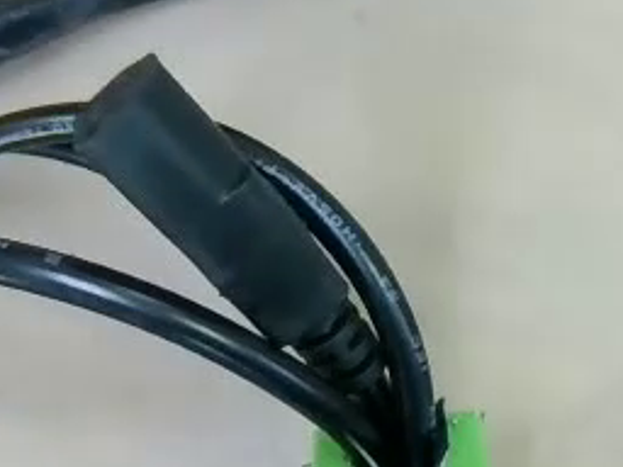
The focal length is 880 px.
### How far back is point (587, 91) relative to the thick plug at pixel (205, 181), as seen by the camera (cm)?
7.7 centimeters

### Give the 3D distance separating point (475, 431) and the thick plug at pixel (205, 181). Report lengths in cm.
6.1 centimeters

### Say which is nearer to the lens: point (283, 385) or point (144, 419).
point (283, 385)

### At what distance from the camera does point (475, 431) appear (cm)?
14.0 centimeters

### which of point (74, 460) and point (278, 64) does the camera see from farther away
point (74, 460)

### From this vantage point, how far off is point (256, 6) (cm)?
19.0 centimeters

